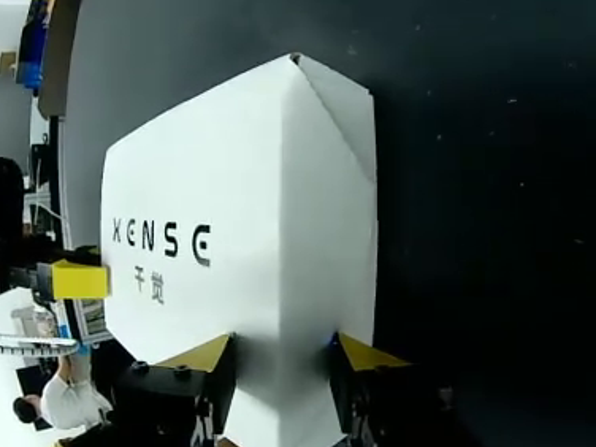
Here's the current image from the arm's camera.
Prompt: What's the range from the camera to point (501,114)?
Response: approximately 0.086 m

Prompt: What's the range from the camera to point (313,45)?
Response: approximately 0.133 m

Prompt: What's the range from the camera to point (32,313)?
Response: approximately 2.305 m

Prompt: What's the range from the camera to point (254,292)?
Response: approximately 0.102 m

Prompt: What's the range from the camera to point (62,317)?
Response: approximately 1.144 m

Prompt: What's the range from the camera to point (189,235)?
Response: approximately 0.128 m

